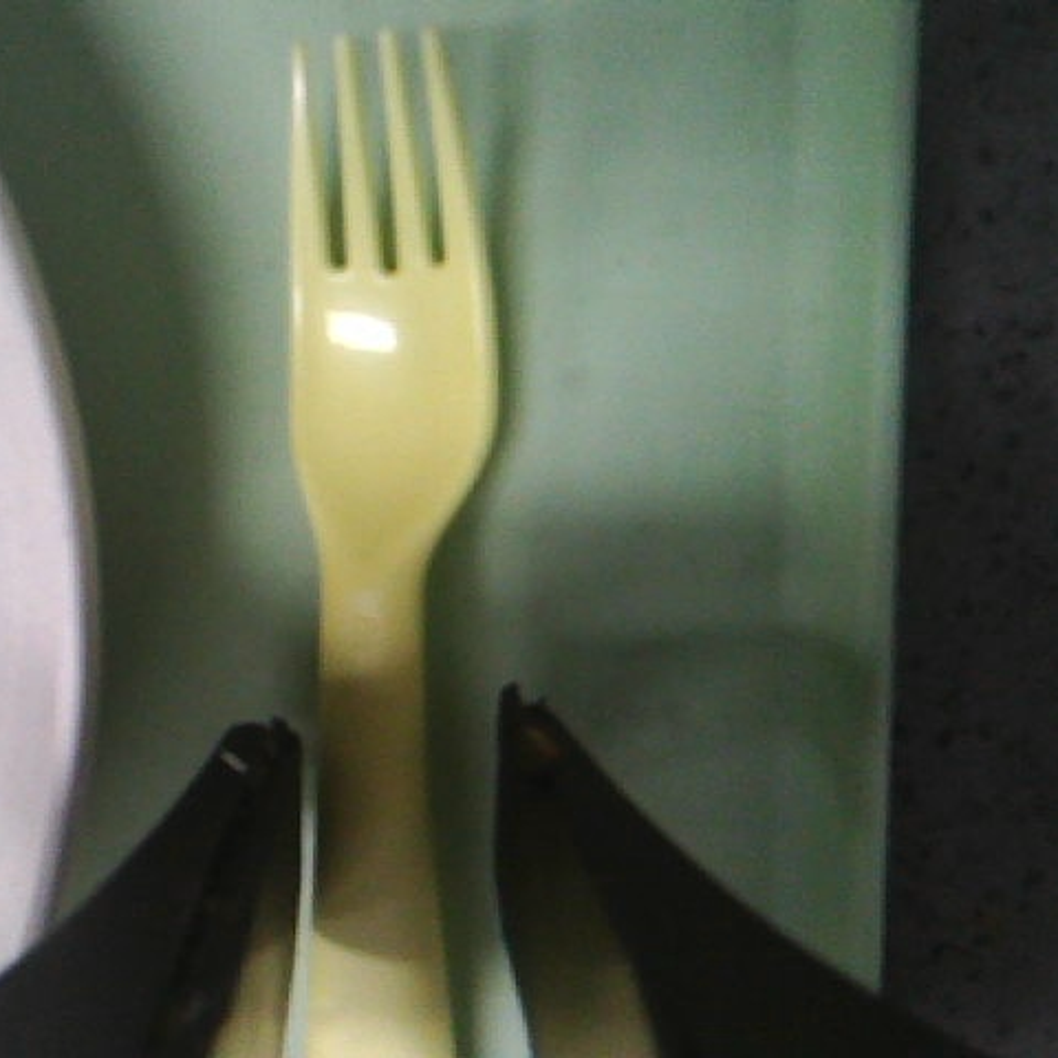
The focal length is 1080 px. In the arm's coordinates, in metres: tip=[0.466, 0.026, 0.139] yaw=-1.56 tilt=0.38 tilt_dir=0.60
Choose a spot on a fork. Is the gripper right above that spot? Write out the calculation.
Fork: pixel (391, 292)
Going straight down, the gripper lands at: (417, 775)
Error right in the picture ≈ -0.002 m
Error up in the picture ≈ 0.056 m
Picture right, in the arm's axes = (cos(yaw), sin(yaw)) = (cos(-1.56), sin(-1.56)) = (0.011, -1.000)
Picture up, in the arm's axes = (-sin(yaw), cos(yaw)) = (1.000, 0.011)
Move = error right × picture right + error up × picture up = -0.002 × (0.011, -1.000) + 0.056 × (1.000, 0.011) = (0.056, 0.003) m
Target = tip + move = (0.466, 0.026) + (0.056, 0.003) = (0.522, 0.029) m
Length of the move = √(0.056² + 0.003²) = 0.056 m
Lined up (within 0.02 m)? 0.056 ≥ 0.02, so no
